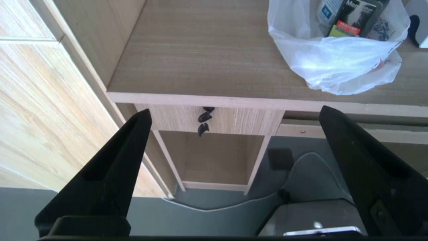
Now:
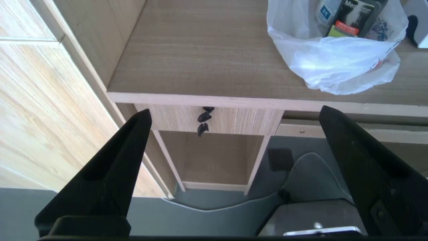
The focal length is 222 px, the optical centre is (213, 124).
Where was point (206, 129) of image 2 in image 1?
[207, 129]
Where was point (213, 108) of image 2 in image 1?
[214, 108]
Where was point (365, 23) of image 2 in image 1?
[366, 23]
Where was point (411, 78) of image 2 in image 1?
[413, 78]
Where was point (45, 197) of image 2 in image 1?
[45, 196]
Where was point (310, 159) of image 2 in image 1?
[310, 159]
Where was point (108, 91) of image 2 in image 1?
[107, 91]
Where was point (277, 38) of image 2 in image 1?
[278, 38]
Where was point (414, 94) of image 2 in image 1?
[415, 95]
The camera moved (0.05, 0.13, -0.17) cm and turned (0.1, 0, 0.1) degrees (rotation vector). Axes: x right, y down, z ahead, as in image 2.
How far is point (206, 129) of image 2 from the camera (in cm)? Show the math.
Same point in image 1: (207, 129)
Lens distortion: small
With the camera's turn undone = (207, 129) rotated by (-0.1, 0, -0.1) degrees = (207, 129)
Disparity in x = 207 - 206 = 1 px, too small to triangulate
Depth ≈ 44.6 cm
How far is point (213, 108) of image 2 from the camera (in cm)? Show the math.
Same point in image 1: (214, 108)
Lens distortion: small
With the camera's turn undone = (214, 108) rotated by (-0.1, 0, -0.1) degrees = (214, 108)
Disparity in x = 214 - 213 = 1 px, too small to triangulate
Depth ≈ 41.8 cm
